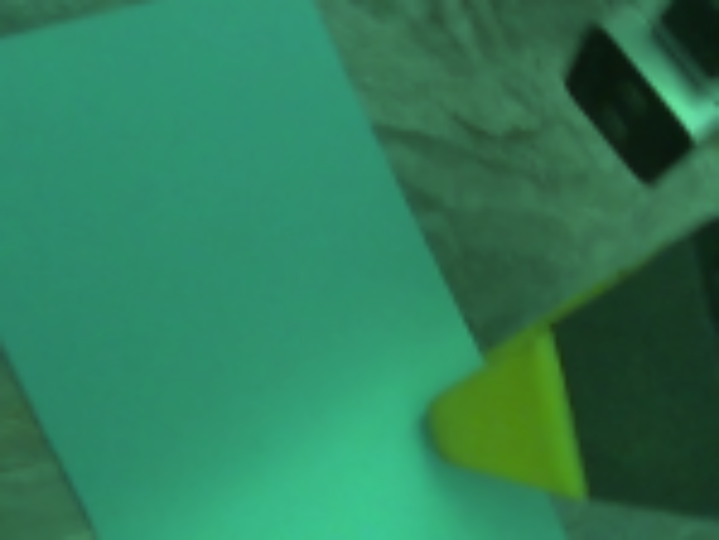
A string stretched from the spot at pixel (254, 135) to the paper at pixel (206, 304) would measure 0.049 metres.
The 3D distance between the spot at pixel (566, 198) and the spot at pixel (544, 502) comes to 0.107 metres.
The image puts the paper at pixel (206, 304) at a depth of 0.180 metres.
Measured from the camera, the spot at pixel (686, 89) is 0.170 metres away.
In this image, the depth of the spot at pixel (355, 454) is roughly 0.191 metres.
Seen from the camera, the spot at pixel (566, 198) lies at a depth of 0.260 metres.
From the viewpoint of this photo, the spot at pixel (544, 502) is 0.220 metres away.
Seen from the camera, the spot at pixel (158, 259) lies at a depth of 0.176 metres.
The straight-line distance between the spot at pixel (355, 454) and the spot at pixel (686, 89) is 0.122 metres.
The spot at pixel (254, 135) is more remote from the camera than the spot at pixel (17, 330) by 0.042 metres.
